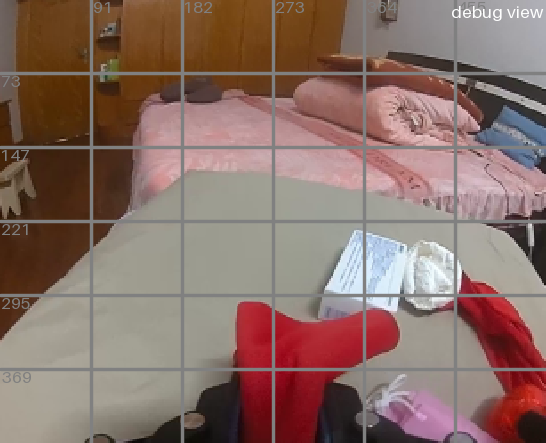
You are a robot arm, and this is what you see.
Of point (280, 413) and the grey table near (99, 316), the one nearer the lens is point (280, 413).
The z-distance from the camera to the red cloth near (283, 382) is 8.6 centimetres.
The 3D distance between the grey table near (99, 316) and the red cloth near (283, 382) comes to 18.9 centimetres.
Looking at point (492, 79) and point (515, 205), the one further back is point (492, 79).
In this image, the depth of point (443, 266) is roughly 23.5 centimetres.
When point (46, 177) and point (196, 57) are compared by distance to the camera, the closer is point (46, 177).
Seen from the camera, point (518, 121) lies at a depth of 137.7 centimetres.
